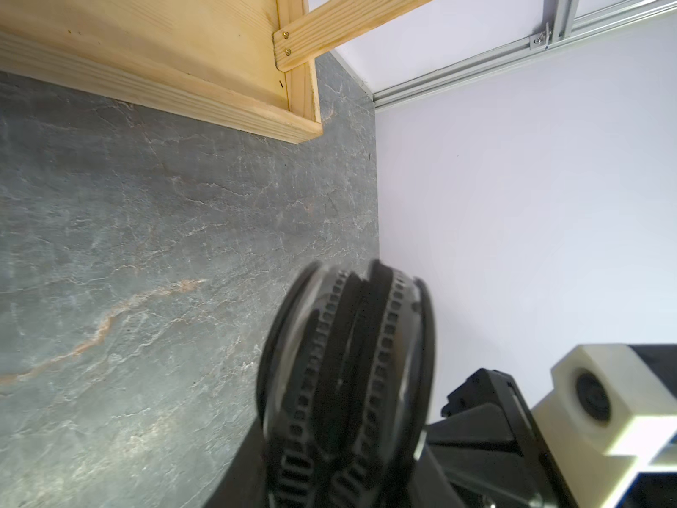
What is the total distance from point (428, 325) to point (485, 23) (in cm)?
72.3

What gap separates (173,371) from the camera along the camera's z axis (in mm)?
273

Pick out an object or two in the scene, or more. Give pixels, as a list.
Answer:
- pouch (346, 351)

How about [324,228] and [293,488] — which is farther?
[324,228]

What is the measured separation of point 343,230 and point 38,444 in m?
0.478

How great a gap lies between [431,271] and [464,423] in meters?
0.607

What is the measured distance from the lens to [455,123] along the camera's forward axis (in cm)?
69.6

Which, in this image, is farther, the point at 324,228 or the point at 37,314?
the point at 324,228

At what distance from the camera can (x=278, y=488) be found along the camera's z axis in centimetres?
6.3

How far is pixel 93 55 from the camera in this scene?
7.29 inches

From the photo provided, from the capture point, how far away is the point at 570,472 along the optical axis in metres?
0.133

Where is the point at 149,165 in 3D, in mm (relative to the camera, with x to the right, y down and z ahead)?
(-178, -78, 259)

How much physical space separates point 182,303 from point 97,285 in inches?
2.97

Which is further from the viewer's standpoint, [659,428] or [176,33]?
[176,33]

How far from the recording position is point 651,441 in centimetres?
10.1

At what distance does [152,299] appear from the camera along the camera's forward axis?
0.258 meters

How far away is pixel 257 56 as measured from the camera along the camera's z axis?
0.375 meters

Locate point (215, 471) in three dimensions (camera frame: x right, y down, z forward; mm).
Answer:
(-136, 224, 309)
